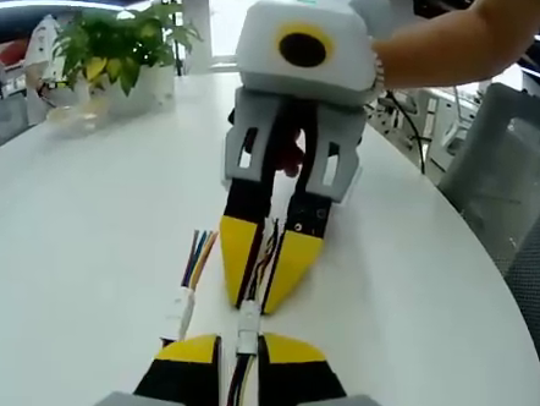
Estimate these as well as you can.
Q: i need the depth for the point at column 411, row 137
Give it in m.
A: Depth: 2.774 meters.
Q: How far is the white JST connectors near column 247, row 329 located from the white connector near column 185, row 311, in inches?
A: About 1.4 inches, straight-line.
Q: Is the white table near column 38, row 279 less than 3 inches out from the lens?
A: No.
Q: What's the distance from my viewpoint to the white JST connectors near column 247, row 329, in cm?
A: 12.0 centimeters or so.
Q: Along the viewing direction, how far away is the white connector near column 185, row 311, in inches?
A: 4.9 inches.
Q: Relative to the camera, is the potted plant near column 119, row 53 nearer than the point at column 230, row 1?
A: Yes.
